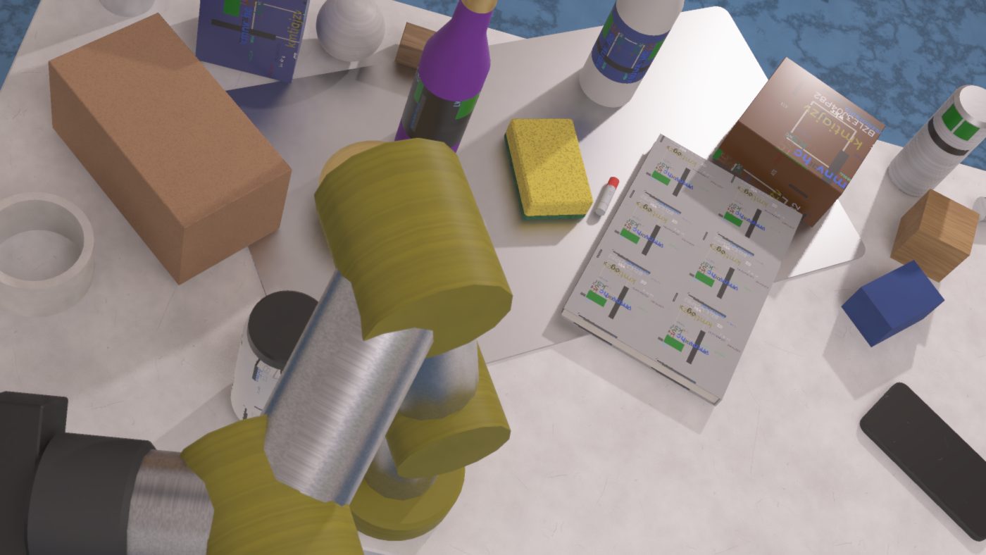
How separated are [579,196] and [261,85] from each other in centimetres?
32.0

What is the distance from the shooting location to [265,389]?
3.175ft

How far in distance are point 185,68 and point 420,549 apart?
1.471 ft

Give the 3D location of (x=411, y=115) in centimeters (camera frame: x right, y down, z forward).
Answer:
(-7.4, -14.7, 115.7)

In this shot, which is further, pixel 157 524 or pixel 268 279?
pixel 268 279

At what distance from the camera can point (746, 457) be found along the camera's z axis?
3.781 feet

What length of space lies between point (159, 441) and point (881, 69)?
1.814m

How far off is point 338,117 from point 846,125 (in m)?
0.512

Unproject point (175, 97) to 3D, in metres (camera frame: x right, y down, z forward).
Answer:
(-0.266, -0.150, 1.067)

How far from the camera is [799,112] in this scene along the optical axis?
50.62 inches

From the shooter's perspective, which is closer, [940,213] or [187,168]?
[187,168]

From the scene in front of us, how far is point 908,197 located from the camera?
1360 mm

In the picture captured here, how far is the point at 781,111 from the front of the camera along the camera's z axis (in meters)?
1.280

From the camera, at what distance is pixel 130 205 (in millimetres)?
1079

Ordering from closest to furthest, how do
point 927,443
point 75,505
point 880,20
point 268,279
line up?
point 75,505 < point 268,279 < point 927,443 < point 880,20

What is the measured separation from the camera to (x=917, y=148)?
1316 millimetres

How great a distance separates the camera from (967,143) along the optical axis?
4.177ft
